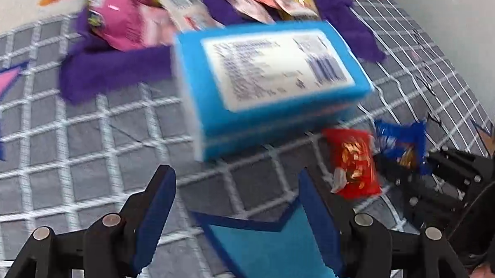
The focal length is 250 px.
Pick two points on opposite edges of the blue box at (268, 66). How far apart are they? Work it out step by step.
Actual span ≈ 9.5 cm
Endpoints: (257, 23), (287, 134)
Span in the image = √((287 - 257)² + (134 - 23)²) = 115 px
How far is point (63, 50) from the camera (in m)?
0.23
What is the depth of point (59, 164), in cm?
16.5
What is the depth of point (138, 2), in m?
0.21
